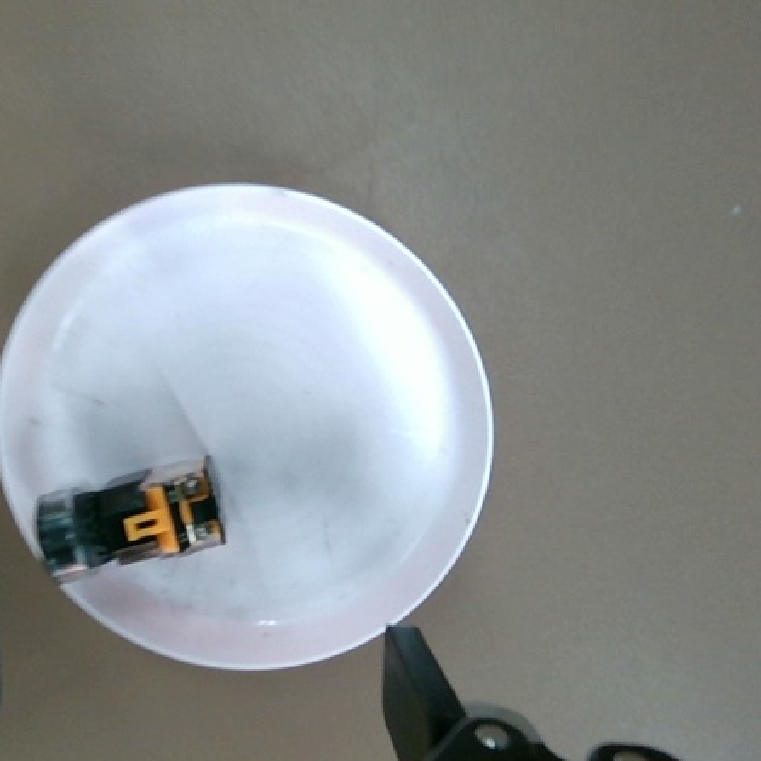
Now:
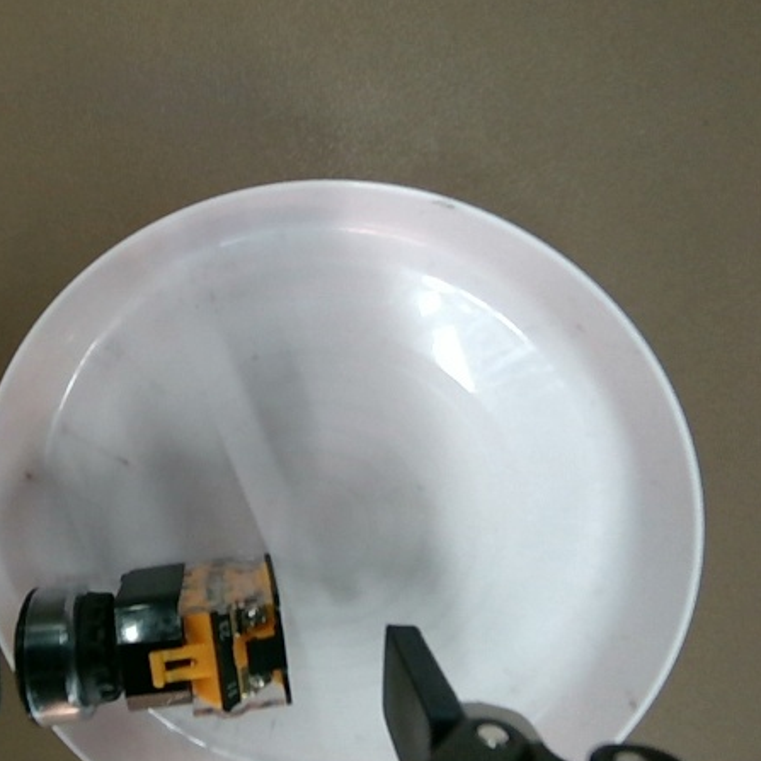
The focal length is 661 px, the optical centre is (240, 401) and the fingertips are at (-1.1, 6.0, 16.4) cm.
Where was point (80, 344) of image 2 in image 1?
[56, 322]
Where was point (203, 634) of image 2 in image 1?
[160, 502]
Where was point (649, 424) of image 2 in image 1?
[447, 325]
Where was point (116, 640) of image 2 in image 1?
[102, 515]
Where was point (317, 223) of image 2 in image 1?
[205, 216]
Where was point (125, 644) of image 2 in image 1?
[108, 516]
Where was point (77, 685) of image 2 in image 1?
[83, 555]
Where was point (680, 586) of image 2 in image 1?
[483, 437]
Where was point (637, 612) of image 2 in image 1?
[465, 459]
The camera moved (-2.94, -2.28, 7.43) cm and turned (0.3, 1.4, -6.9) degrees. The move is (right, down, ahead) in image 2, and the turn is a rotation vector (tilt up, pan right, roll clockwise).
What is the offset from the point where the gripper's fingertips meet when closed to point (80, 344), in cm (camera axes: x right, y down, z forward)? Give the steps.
Same point in image 1: (56, 322)
Lens distortion: small
With the camera's turn undone = (56, 322) rotated by (-0.3, -1.4, 6.9) degrees = (49, 302)
Disparity in y = 302 - 344 = -42 px
Pixels from centre = 302 - 401 = -99 px
Depth = (focal length · move down - pixels from centre · move ahead) / disparity = (661 · (-2.28) - (-99) · 7.43) / (-42) = (-1507.08 - (-735.57)) / (-42) = -771.51 / (-42) = 18.4 cm
Right of the camera = (x - centre x) · depth / focal length = (80 - 240) · 18.4 / 661 = -4.5 cm
Down from the camera = (y - centre y) · depth / focal length = (344 - 401) · 18.4 / 661 = -1.6 cm
Offset = (right, down, depth) - fingertips = (-4.5, -1.6, 18.4) - (-1.1, 6.0, 16.4) = (-3.4, -7.6, 2.0) cm
Would the fingertips close on that exact spot? no
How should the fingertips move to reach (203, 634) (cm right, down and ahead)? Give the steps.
Same point in image 1: (160, 502)
Lens distortion: small
With the camera's turn undone = (160, 502) rotated by (-0.3, -1.4, 6.9) degrees = (132, 495)
Disparity in y = 495 - 634 = -139 px
Pixels from centre = 495 - 401 = 94 px
Depth = (focal length · move down - pixels from centre · move ahead) / disparity = (661 · (-2.28) - 94 · 7.43) / (-139) = (-1507.08 - 698.42) / (-139) = -2205.5 / (-139) = 15.9 cm
Right of the camera = (x - centre x) · depth / focal length = (203 - 240) · 15.9 / 661 = -0.9 cm
Down from the camera = (y - centre y) · depth / focal length = (634 - 401) · 15.9 / 661 = 5.6 cm
Offset = (right, down, depth) - fingertips = (-0.9, 5.6, 15.9) - (-1.1, 6.0, 16.4) = (0.2, -0.4, -0.5) cm
Would the fingertips close on that exact spot? yes
